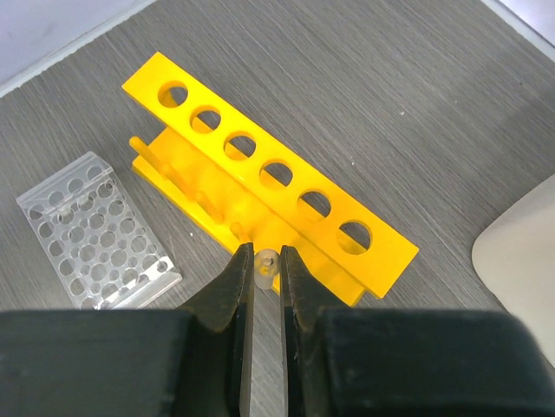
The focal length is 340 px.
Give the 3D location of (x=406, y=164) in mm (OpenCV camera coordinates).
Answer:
(124, -44, 316)

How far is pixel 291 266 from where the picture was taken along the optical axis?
0.374ft

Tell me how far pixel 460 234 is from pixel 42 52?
0.460 meters

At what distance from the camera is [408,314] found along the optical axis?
0.113 feet

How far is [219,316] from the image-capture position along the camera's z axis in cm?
7.2

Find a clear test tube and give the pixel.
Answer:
[266,264]

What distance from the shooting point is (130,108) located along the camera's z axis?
34.1cm

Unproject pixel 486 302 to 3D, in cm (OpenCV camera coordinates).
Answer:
(17.9, 7.5, 28.2)

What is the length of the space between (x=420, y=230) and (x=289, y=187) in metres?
0.148

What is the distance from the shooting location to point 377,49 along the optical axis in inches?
13.71

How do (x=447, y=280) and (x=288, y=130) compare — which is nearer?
(x=447, y=280)

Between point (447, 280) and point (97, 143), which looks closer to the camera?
point (447, 280)

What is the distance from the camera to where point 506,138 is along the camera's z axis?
318mm

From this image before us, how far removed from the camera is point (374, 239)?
0.207m

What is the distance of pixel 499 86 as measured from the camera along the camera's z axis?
1.090ft

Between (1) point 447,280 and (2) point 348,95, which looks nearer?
(1) point 447,280

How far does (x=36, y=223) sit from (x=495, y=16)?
0.485 metres

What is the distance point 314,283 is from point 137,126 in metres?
0.298
